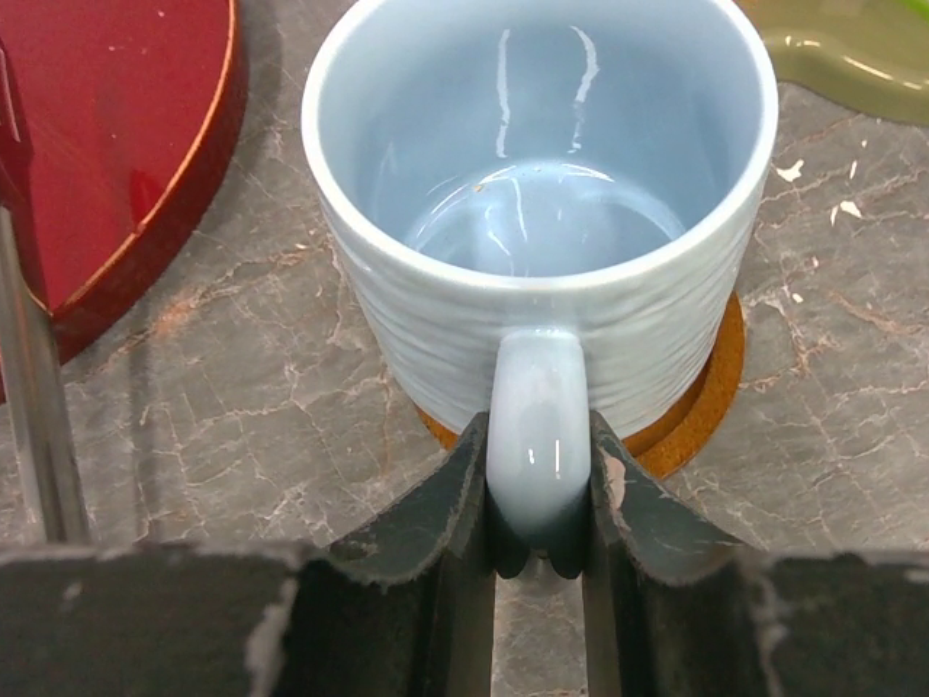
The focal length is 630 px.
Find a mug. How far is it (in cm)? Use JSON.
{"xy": [540, 131], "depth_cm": 16.6}
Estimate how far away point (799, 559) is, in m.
0.03
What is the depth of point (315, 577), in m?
0.03
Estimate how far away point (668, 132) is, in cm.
15.2
